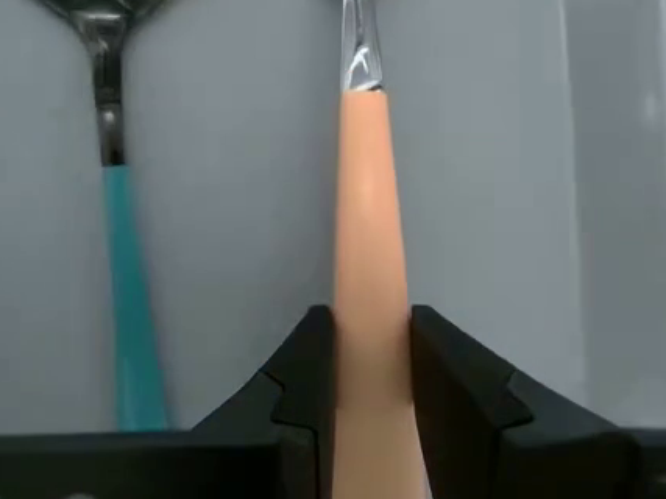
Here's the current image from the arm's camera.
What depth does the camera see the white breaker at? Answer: No white breaker in this image.
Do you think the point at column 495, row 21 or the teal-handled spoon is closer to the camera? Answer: The teal-handled spoon.
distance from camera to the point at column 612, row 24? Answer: 0.132 m.
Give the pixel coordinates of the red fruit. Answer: Not in view.
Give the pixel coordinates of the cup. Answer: No cup in this image.
